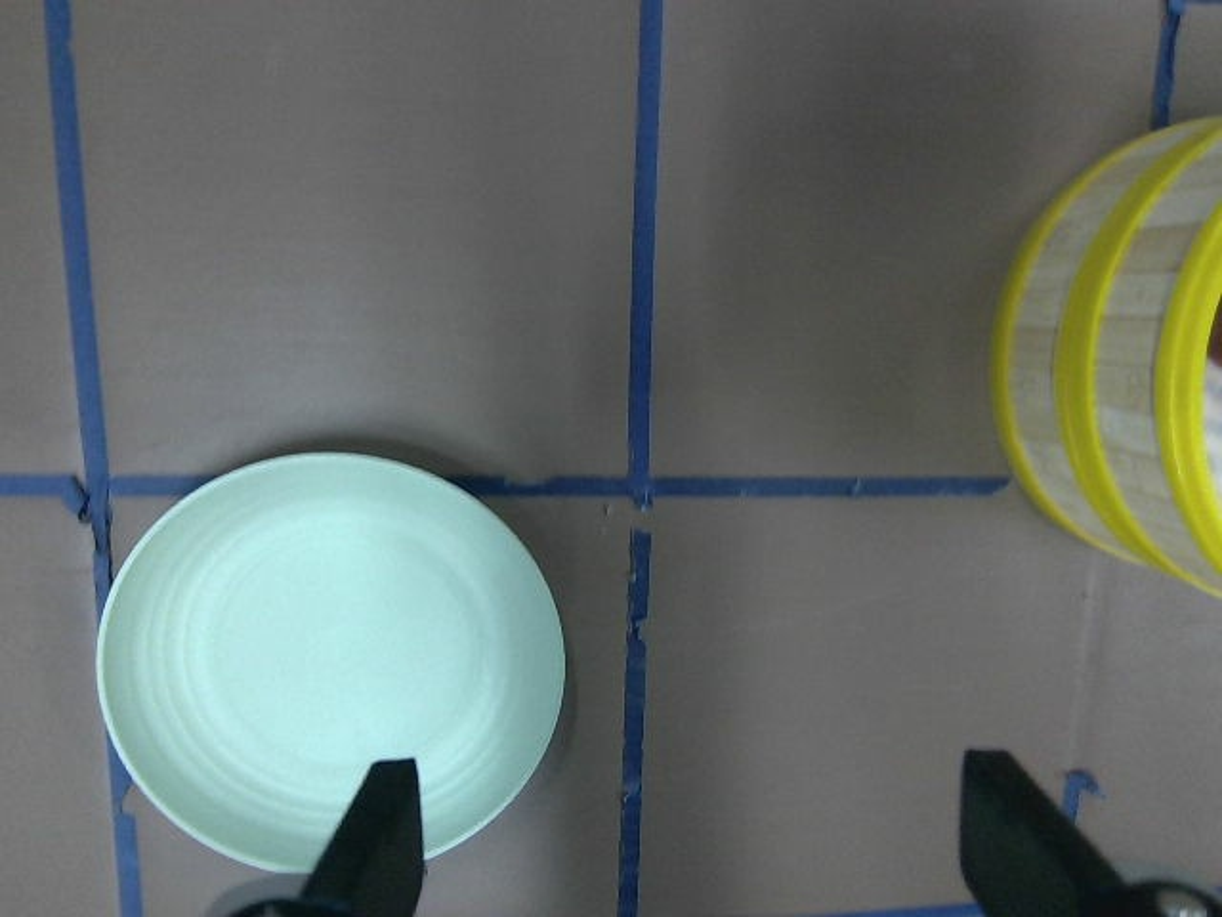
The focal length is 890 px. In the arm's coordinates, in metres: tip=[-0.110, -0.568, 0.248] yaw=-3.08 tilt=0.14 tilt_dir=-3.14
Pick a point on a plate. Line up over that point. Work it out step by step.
Plate: pixel (329, 616)
Where the gripper would land: (571, 518)
Offset right in the image ≈ -0.114 m
Offset up in the image ≈ -0.041 m
Image right, in the arm's axes = (cos(yaw), sin(yaw)) = (cos(-3.08), sin(-3.08)) = (-0.998, -0.062)
Image up, in the arm's axes = (-sin(yaw), cos(yaw)) = (0.062, -0.998)
Move = offset right × image right + offset up × image up = -0.114 × (-0.998, -0.062) + (-0.041) × (0.062, -0.998) = (0.111, 0.048) m
Target = tip + move = (-0.110, -0.568) + (0.111, 0.048) = (0.001, -0.520) m
Distance to move = √(0.111² + 0.048²) = 0.121 m
Lined up before moving (within 0.02 m)? 0.121 ≥ 0.02, so no
